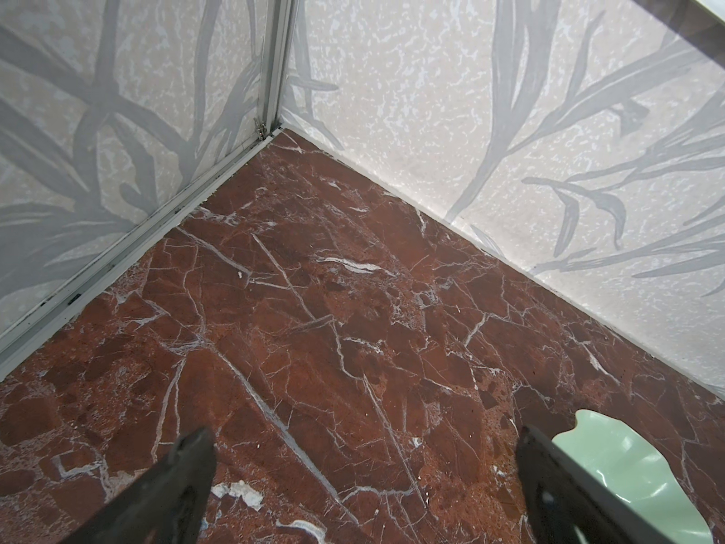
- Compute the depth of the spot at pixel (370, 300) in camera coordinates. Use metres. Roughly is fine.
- Maybe 0.43 metres.
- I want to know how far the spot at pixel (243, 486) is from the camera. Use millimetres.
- Roughly 276 millimetres from the viewpoint.
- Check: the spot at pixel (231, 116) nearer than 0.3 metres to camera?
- no
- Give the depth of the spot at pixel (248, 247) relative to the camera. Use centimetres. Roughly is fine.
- Roughly 40 centimetres.
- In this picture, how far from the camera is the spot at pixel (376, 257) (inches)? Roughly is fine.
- Around 19 inches.
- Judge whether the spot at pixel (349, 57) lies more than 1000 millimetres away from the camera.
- no
